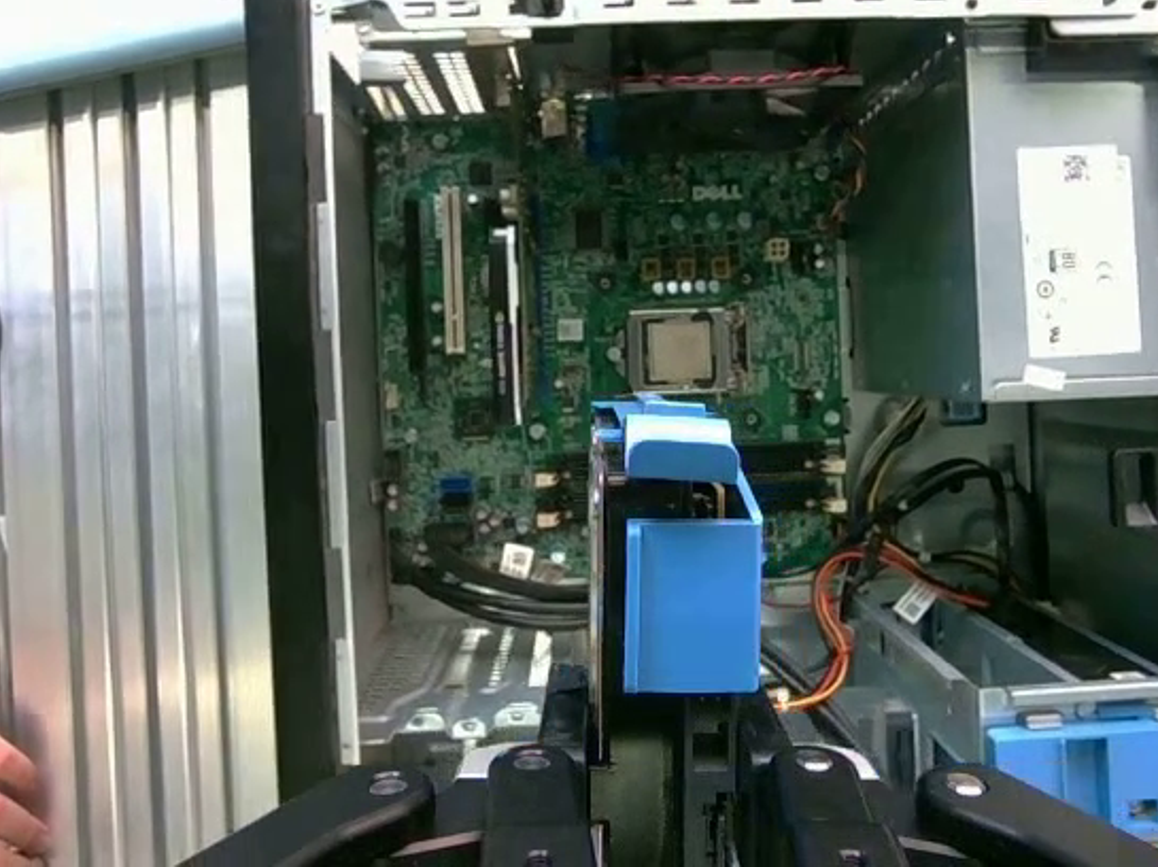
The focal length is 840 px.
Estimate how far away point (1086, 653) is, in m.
0.351
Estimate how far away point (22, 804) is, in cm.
44.3
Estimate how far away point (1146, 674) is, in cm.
32.8
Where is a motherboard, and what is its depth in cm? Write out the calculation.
Location: (557, 277)
Edge pixels: (380, 353), (837, 340)
Apparent size = sqrt((837 - 380)^2 + (353 - 340)^2) = 457 px
True size: about 24.2 cm
Distance from the camera = focal length * true size / apparent size = 840 * 24.2 / 457 = 44.5 cm
